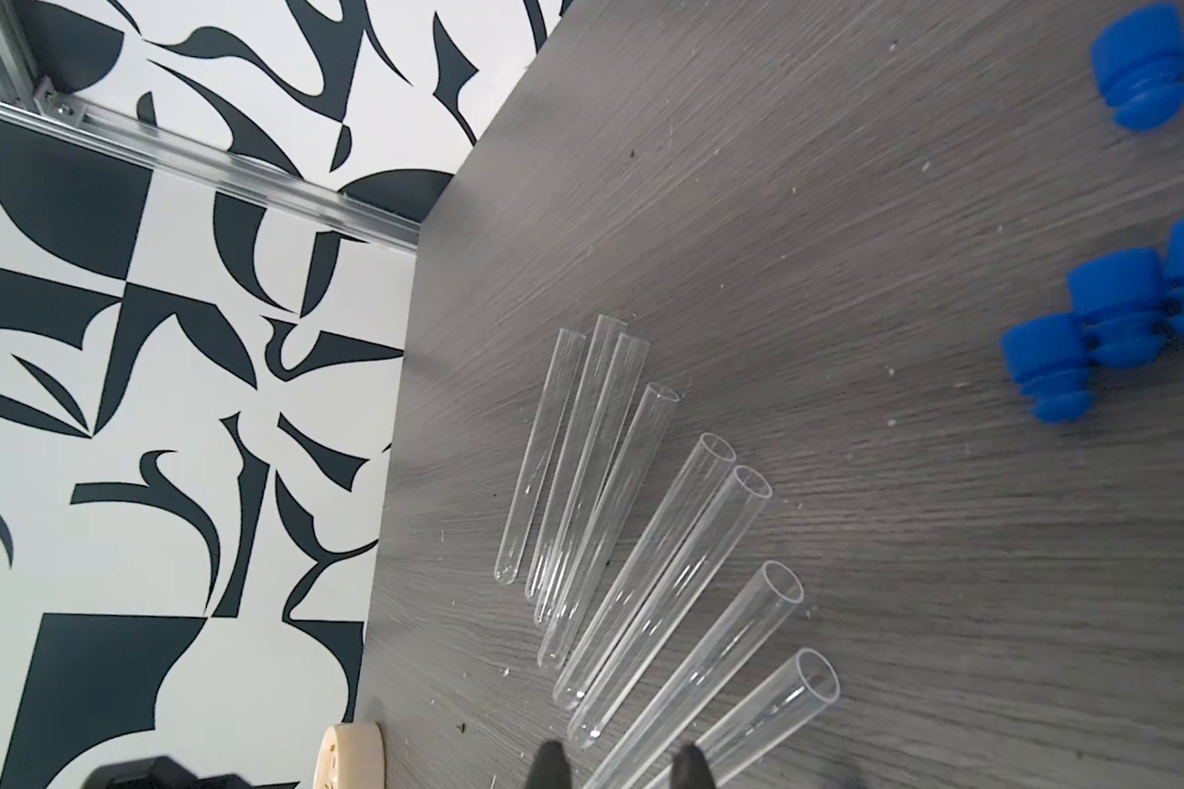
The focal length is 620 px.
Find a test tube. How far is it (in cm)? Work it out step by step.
Pixel: (567, 351)
Opposite edges: (502, 582), (574, 332)
Apparent size = √((574 − 502)² + (582 − 332)²) = 260 px
True size ≈ 15.1 cm
Distance from the camera = focal length × true size / apparent size = 620 × 15.1 / 260 = 36.0 cm
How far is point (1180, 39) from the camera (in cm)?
12.6
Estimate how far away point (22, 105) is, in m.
0.59
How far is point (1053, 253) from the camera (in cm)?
15.0
